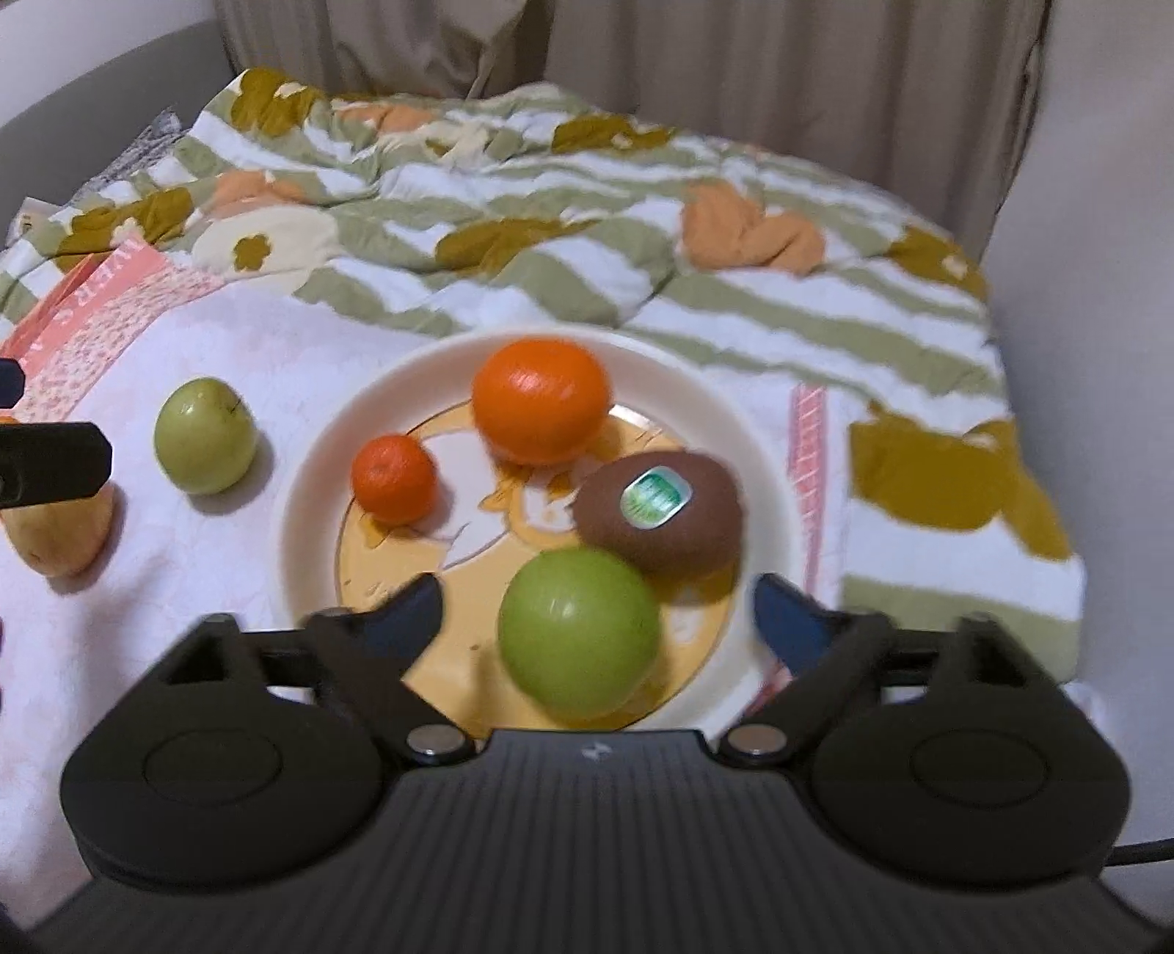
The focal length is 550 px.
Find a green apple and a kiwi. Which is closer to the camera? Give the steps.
Green apple: at (580, 617), depth ~ 13.1 cm
Kiwi: at (666, 511), depth ~ 18.0 cm
Comparison: 13.1 < 18.0
Answer: green apple
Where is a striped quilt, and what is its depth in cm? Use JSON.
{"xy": [523, 207], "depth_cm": 75.2}
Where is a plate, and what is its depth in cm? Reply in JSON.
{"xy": [495, 518], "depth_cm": 22.3}
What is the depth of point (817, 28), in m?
0.821
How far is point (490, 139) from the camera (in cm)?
89.9
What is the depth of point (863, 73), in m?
0.865
